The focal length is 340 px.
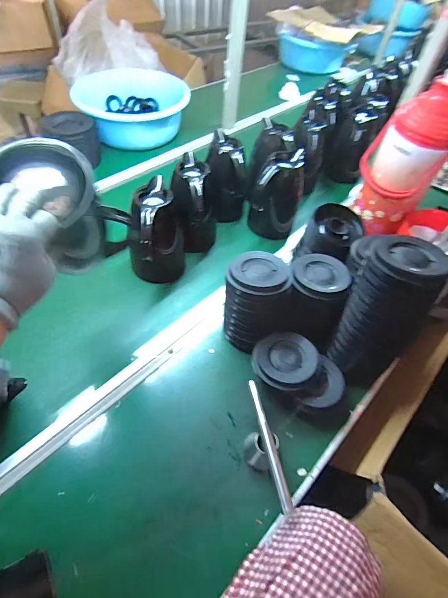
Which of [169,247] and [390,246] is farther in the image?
[169,247]

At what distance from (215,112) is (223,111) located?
0.031 metres

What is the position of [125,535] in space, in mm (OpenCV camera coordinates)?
(-143, 342, 496)

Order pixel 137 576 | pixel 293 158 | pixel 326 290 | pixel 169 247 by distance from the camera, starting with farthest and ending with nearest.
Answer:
pixel 293 158 → pixel 169 247 → pixel 326 290 → pixel 137 576

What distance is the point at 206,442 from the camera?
0.585m

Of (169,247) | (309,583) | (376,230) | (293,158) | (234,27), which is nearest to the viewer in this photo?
(309,583)

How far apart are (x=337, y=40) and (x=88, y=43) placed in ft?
3.815

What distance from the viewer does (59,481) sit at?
1.752 ft

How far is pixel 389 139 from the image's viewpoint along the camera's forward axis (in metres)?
0.811

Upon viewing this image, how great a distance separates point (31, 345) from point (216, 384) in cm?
35.8

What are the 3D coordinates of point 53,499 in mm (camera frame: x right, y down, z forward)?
(-258, 302, 517)

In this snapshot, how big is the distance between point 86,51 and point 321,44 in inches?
44.33

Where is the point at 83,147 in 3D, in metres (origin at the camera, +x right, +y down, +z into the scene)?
(-0.428, -0.460, 1.039)

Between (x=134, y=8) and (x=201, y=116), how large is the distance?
158.2 cm

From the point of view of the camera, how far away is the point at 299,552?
447 mm

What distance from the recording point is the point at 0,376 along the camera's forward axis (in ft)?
0.983

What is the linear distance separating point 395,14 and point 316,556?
90.32 inches

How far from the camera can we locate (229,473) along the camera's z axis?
1.845 feet

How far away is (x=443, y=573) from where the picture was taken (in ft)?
1.737

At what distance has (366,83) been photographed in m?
1.199

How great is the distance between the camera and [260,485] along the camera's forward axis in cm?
55.5

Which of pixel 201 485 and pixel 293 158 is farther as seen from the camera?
pixel 293 158

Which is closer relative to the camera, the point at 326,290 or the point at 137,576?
the point at 137,576
